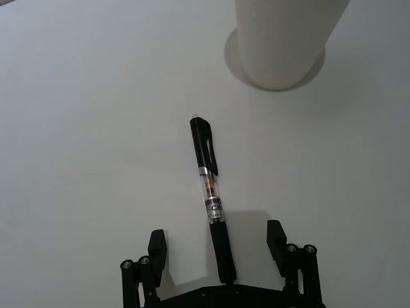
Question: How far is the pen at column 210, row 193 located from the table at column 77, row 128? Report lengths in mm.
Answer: 133

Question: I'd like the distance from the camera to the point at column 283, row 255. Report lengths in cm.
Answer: 15.4

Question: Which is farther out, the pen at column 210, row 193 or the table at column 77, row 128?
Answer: table

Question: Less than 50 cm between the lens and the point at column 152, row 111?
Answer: Yes

